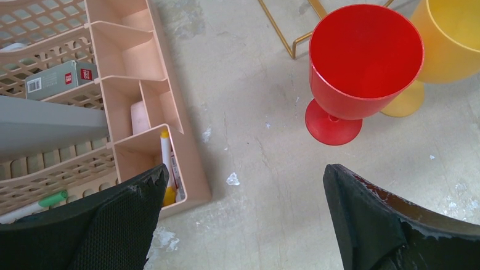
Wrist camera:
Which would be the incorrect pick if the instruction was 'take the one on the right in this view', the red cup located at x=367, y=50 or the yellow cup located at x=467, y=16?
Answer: The red cup
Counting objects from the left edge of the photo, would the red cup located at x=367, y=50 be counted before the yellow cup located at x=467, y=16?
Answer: Yes
